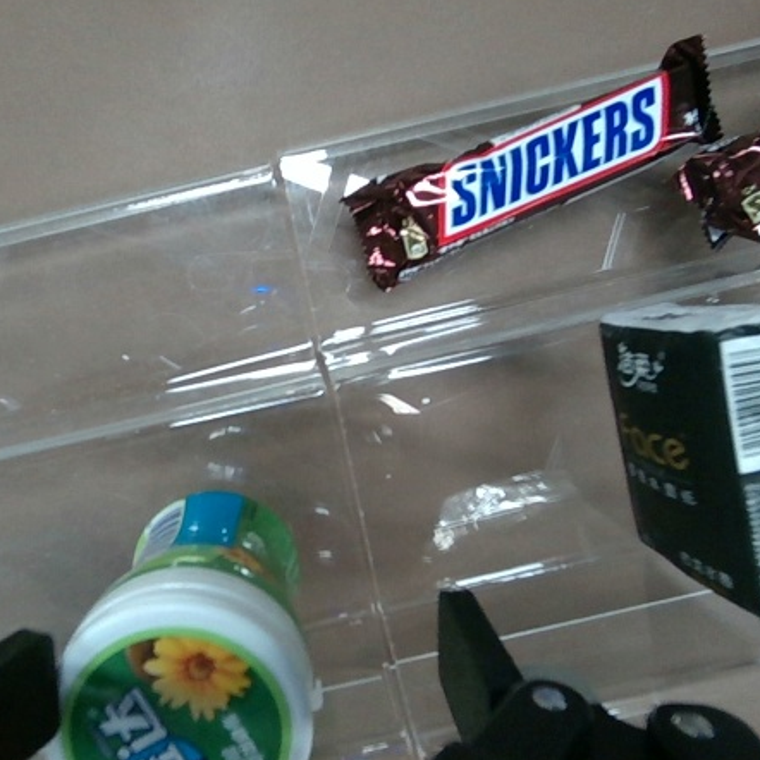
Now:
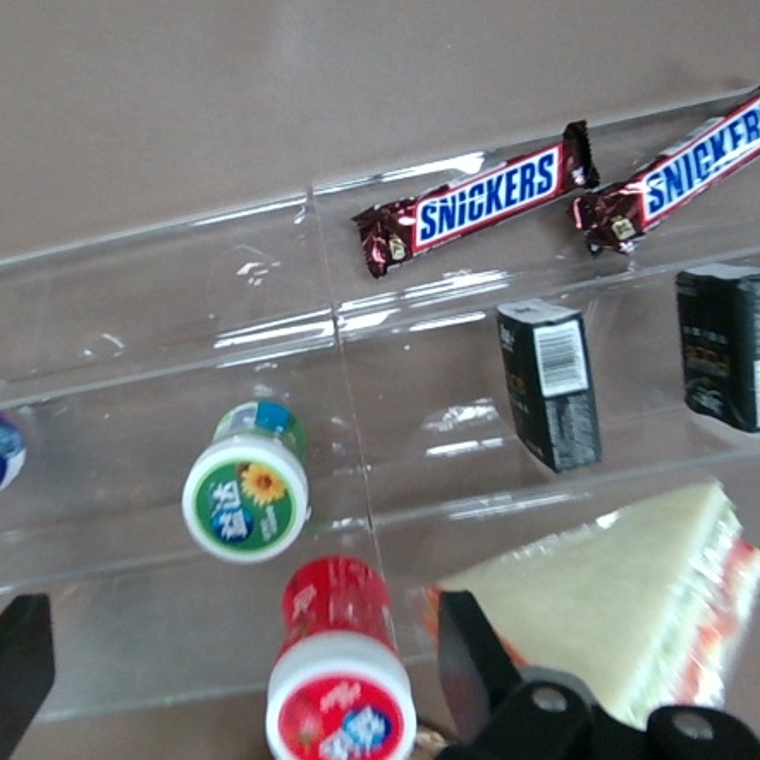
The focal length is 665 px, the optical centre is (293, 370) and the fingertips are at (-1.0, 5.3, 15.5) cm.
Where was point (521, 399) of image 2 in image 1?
[674, 479]
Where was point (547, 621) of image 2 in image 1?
out of view
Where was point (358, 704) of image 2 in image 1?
out of view
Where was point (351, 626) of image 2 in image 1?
out of view
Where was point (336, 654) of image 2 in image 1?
out of view
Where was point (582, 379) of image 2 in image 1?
out of view
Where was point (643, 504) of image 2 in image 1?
out of view
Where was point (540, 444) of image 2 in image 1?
[727, 566]
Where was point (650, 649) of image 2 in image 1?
out of view
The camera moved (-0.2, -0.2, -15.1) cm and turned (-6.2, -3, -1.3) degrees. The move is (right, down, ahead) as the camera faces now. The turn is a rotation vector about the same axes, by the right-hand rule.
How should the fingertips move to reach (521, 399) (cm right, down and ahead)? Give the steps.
In image 1: (674, 479)
Lens distortion: small
Corrected for the turn = (674, 479) rotated by (6.2, 3, 1.3) degrees = (715, 418)
Disparity in x = 715 − 521 = 194 px
Pixels from centre = 715 − 293 = 422 px
Depth = (focal length × move right − pixels from centre × move ahead) ÷ disparity = (665 × (-0.2) − 422 × (-15.1)) ÷ 194 = (-133 − (-6372.2)) ÷ 194 = 6239.2 ÷ 194 = 32.2 cm
Right of the camera = (x − centre x) × depth ÷ focal length = (521 − 293) × 32.2 ÷ 665 = 11.0 cm
Down from the camera = (y − centre y) × depth ÷ focal length = (399 − 370) × 32.2 ÷ 665 = 1.4 cm
Offset = (right, down, depth) − fingertips = (11.0, 1.4, 32.2) − (-1.0, 5.3, 15.5) = (12.0, -3.9, 16.7) cm
If I closed now, would that point be between the fingertips? no
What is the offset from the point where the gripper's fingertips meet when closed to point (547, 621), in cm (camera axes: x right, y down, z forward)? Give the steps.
In image 1: out of view, so can't triangulate
Estimated depth ≈ 25.4 cm
Right of the camera = (x − centre x) × depth ÷ focal length = (547 − 293) × 25.4 ÷ 665 = 9.7 cm
Down from the camera = (y − centre y) × depth ÷ focal length = (621 − 370) × 25.4 ÷ 665 = 9.6 cm
Offset = (right, down, depth) − fingertips = (9.7, 9.6, 25.4) − (-1.0, 5.3, 15.5) = (10.7, 4.3, 9.9) cm
If I closed now, would that point be between the fingertips? no
